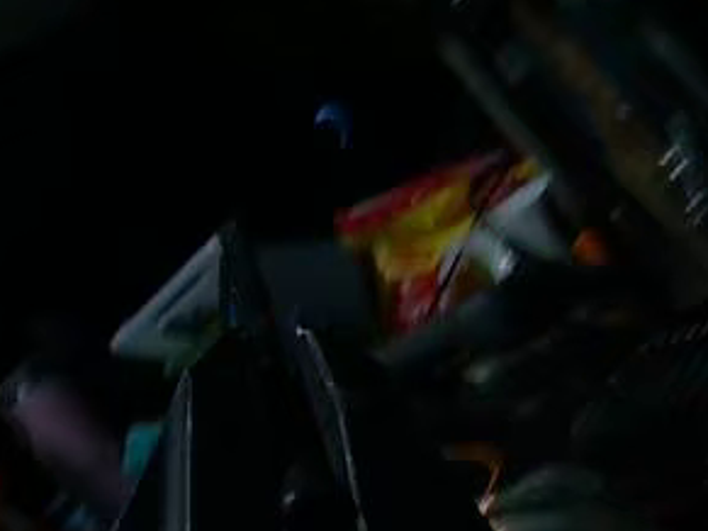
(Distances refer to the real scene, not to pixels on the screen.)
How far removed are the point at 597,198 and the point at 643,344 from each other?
6.6 centimetres

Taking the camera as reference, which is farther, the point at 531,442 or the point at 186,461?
the point at 531,442

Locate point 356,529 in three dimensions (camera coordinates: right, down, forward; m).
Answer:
(0.000, 0.020, 0.078)

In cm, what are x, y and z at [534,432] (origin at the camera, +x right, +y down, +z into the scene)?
(8.2, 7.8, 49.0)

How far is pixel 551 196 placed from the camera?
660 millimetres

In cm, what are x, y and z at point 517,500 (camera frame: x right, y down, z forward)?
(4.5, 6.7, 29.9)

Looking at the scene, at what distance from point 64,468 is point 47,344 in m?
0.146

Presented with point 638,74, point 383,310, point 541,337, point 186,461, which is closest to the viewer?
point 186,461

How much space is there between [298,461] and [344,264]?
0.712m

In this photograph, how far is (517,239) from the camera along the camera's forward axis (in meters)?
0.675

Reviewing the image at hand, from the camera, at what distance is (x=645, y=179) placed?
1.340ft

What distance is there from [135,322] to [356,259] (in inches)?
14.43

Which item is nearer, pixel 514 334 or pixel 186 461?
pixel 186 461

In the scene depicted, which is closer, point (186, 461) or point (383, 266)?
point (186, 461)

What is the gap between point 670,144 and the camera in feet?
1.288

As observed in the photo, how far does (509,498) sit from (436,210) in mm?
486

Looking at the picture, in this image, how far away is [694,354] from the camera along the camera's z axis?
0.405 m

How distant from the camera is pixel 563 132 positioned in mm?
423

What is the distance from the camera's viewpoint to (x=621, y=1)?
37.4 centimetres

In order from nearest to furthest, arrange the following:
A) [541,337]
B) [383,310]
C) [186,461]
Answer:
[186,461] → [541,337] → [383,310]

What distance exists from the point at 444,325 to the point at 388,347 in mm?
50

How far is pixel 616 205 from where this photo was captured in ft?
1.410

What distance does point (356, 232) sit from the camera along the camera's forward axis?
2.696 feet
